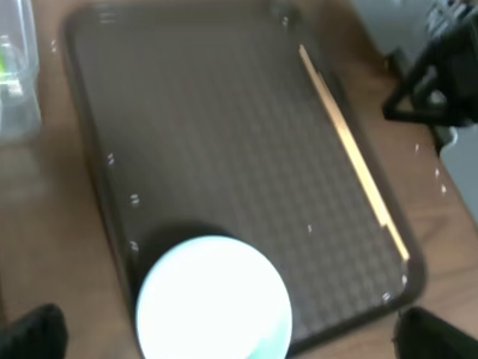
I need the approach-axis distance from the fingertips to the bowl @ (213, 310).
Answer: 181 millimeters.
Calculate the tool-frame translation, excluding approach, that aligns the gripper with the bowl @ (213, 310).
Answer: 17 millimeters left, 166 millimeters down.
